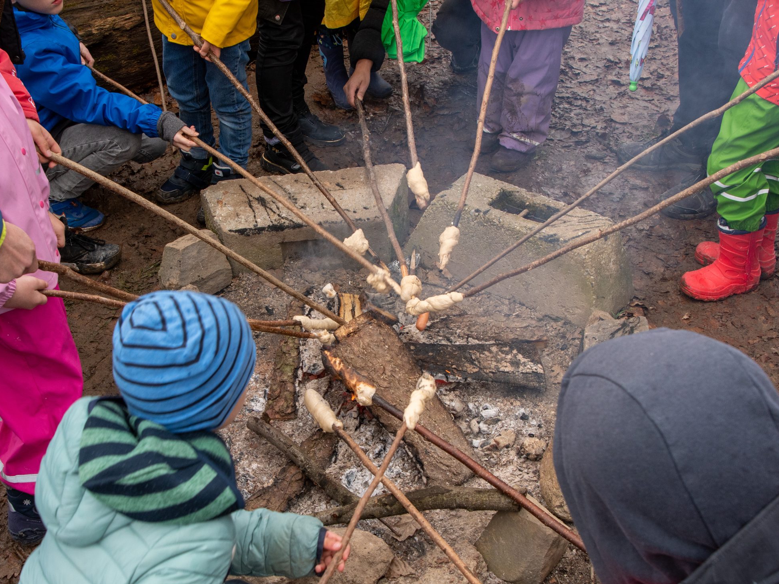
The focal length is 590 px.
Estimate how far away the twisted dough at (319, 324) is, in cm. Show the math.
Endpoints: (293, 319), (338, 323)
Real size ≈ 21.2 cm
Size in pixels = √((338 - 293)² + (323 - 319)²) = 45 px
Depth = focal length · real size / size in pixels = 590 · 21.2 / 45 = 278.0 cm
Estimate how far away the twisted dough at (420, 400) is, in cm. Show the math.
Endpoints: (432, 375), (406, 427)
Real size ≈ 22.4 cm
Size in pixels = √((432 - 406)² + (427 - 375)²) = 58 px
Depth = focal length · real size / size in pixels = 590 · 22.4 / 58 = 227.9 cm
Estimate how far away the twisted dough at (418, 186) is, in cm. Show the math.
Endpoints: (411, 167), (426, 208)
Real size ≈ 20.4 cm
Size in pixels = √((426 - 411)² + (208 - 167)²) = 44 px
Depth = focal length · real size / size in pixels = 590 · 20.4 / 44 = 273.5 cm
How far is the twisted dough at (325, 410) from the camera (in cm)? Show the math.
Endpoints: (305, 391), (334, 431)
Real size ≈ 20.1 cm
Size in pixels = √((334 - 305)² + (431 - 391)²) = 49 px
Depth = focal length · real size / size in pixels = 590 · 20.1 / 49 = 242.0 cm
